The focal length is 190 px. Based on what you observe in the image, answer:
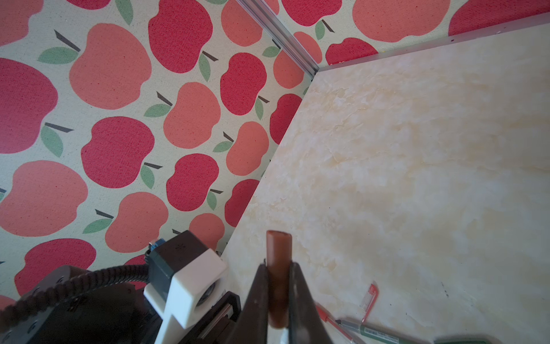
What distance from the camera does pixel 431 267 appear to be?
24.8 cm

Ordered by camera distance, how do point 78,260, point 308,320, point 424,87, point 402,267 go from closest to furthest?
1. point 308,320
2. point 402,267
3. point 424,87
4. point 78,260

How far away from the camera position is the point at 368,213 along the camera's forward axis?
13.25 inches

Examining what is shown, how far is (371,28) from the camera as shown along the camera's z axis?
1.503 feet

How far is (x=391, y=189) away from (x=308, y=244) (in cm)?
19.2

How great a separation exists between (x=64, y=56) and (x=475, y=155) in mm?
785

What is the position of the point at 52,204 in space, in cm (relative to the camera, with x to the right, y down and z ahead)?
(-55.4, 9.5, 47.3)

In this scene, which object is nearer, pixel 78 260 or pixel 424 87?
pixel 424 87

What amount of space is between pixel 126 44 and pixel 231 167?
40.8 centimetres

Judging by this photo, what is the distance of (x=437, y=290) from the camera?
0.773ft

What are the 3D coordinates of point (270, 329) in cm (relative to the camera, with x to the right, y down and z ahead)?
(-1.4, 31.5, 38.9)

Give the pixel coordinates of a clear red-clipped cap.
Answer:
[370,297]

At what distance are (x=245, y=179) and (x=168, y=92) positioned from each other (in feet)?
1.137

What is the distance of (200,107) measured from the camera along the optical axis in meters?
0.581

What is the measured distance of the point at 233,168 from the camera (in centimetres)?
67.5

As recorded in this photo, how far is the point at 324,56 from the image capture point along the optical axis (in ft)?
2.103

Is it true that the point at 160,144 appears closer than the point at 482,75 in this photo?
No

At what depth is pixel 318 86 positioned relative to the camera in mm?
626
